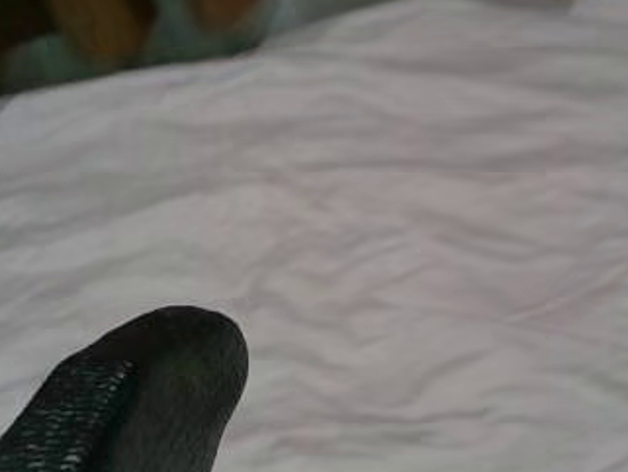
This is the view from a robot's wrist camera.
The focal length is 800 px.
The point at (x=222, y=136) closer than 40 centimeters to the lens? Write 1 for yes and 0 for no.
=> 0
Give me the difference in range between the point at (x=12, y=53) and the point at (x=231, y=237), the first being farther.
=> 28.4 centimeters
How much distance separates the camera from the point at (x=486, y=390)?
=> 46.9 centimeters
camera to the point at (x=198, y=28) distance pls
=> 91.7 centimeters
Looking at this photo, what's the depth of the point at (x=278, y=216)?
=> 67.5 centimeters
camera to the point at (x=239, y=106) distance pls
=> 86.2 centimeters
